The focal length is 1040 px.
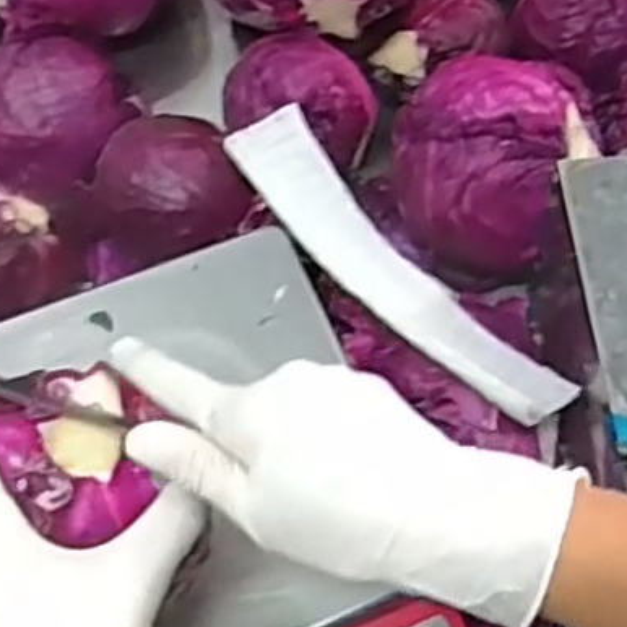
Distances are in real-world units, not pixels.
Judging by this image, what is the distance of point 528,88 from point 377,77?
14.8 cm

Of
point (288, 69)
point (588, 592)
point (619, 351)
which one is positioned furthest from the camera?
point (288, 69)

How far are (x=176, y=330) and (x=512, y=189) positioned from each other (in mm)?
213

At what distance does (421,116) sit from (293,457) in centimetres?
31.9

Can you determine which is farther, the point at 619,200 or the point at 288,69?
the point at 288,69

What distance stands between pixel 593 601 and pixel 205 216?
37.8 cm

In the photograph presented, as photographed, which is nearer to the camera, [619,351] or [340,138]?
[619,351]

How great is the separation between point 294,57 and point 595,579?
0.43 m

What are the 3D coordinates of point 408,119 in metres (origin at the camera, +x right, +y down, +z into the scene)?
(0.059, -0.122, 0.641)

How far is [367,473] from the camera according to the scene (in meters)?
0.38

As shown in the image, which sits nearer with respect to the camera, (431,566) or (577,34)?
(431,566)

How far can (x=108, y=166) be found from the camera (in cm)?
65.8

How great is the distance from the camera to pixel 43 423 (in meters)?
0.42

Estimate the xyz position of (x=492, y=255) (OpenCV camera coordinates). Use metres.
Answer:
(0.111, -0.036, 0.632)

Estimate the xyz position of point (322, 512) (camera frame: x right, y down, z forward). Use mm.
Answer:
(4, 69, 370)

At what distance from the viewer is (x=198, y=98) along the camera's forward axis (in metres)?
0.80

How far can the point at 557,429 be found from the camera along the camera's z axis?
57.4 centimetres

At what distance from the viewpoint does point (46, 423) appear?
1.377ft

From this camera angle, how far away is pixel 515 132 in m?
0.60

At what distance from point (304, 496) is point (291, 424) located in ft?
0.09

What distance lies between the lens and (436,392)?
1.895 ft

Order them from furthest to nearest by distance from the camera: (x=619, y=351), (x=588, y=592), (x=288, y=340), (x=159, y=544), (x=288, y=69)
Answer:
(x=288, y=69) > (x=288, y=340) > (x=619, y=351) > (x=159, y=544) > (x=588, y=592)

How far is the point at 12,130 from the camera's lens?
67.2 centimetres
